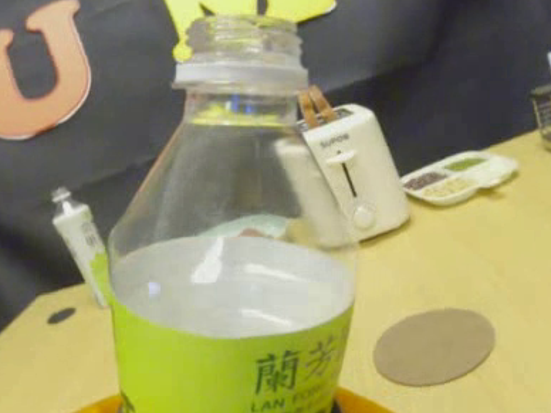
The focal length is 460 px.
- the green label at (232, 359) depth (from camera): 0.09 meters
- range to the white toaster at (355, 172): 0.55 meters
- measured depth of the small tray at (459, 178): 0.66 meters
